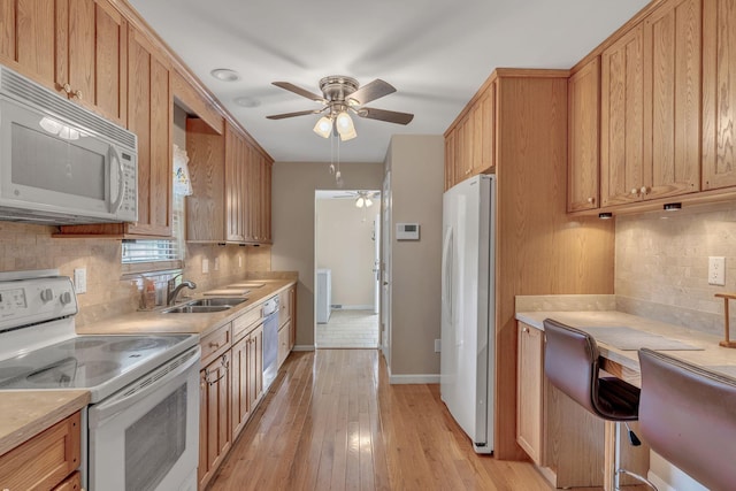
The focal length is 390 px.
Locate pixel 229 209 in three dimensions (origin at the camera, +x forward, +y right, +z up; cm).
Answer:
(330, -118, 30)

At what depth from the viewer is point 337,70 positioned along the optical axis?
2.41 metres

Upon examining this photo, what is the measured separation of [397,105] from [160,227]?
1.90 m

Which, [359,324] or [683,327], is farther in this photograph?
[359,324]

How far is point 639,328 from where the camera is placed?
196 centimetres

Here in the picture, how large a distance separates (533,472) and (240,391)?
188 centimetres

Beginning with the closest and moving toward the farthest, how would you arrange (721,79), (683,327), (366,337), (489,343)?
1. (721,79)
2. (683,327)
3. (489,343)
4. (366,337)

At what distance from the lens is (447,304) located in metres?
3.10

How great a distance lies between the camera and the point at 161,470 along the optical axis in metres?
1.48

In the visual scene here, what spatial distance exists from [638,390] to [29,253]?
8.80 feet

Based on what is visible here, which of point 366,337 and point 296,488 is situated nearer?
point 296,488

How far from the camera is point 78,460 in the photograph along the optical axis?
107 centimetres

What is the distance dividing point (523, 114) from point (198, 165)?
2481mm

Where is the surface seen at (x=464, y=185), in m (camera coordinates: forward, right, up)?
(2.73, 0.67, 0.42)

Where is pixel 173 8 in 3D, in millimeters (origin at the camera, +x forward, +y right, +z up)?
(1800, -904, 1099)

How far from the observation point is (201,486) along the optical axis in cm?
193

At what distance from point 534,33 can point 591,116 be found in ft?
1.92

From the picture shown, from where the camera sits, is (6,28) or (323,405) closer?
(6,28)

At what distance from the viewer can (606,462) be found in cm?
173

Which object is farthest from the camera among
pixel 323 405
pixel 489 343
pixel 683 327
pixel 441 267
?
pixel 441 267

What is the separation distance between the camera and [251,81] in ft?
8.40

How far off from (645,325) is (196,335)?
223 cm

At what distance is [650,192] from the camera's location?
1775mm
